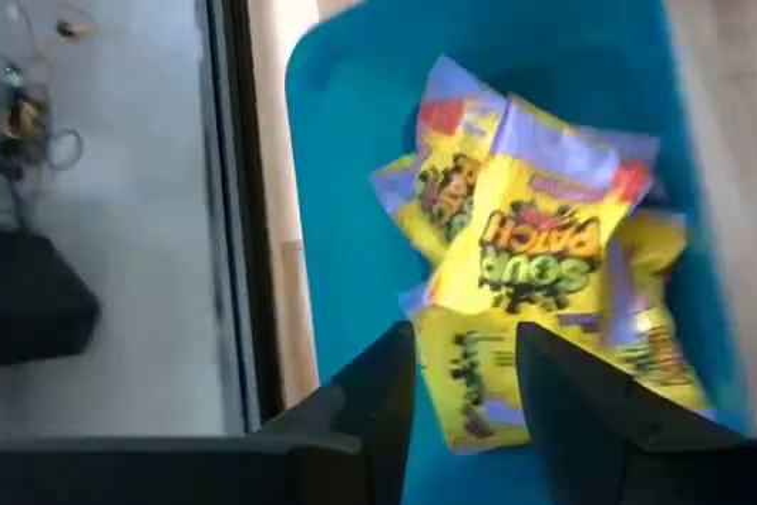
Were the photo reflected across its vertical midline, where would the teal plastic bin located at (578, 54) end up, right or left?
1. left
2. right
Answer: 1
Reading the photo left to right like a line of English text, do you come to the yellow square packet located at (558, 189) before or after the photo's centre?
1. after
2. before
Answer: 1
